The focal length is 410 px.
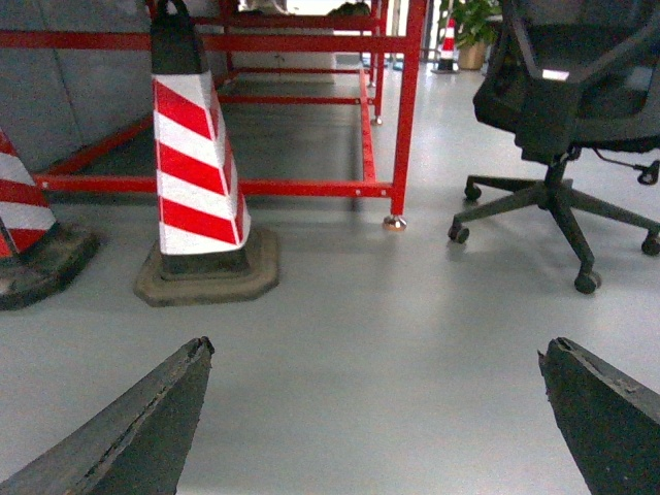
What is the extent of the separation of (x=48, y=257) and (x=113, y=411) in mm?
1237

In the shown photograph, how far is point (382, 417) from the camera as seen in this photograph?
76.6 centimetres

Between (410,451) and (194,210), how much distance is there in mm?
709

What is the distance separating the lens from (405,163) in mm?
1264

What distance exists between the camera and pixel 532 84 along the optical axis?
38.09 inches

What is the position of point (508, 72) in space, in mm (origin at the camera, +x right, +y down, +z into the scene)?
(468, -495, 1113)

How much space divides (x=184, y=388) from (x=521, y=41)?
1.17 metres

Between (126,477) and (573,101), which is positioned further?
(573,101)

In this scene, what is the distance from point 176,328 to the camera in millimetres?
951

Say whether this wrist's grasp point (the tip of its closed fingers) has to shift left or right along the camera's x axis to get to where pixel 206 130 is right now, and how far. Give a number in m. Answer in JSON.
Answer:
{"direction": "left", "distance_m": 0.299}

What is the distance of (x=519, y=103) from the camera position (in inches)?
43.18

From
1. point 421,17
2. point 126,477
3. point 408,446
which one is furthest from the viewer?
point 421,17

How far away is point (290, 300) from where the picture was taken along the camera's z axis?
104.4 centimetres

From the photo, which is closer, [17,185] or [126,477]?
[126,477]

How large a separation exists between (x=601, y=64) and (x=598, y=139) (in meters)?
0.17

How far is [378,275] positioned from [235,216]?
41.5 cm

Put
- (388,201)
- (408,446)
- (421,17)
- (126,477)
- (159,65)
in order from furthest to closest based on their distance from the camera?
1. (388,201)
2. (421,17)
3. (159,65)
4. (408,446)
5. (126,477)

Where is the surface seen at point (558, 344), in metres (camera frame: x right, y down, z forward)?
(0.050, 0.020, 0.093)

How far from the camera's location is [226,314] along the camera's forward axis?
997 mm

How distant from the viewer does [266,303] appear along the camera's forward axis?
3.394 feet

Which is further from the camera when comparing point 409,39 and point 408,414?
point 409,39

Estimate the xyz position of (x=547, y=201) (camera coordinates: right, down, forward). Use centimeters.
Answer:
(64.5, -16.5, 126.0)

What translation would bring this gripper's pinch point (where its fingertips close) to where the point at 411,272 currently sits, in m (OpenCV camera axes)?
(0.203, 0.026, 1.055)

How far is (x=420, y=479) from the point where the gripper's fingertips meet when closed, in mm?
676

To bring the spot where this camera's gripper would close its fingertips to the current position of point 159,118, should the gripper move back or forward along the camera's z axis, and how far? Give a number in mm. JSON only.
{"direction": "forward", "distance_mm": 803}

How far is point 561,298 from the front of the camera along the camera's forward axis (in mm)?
1065
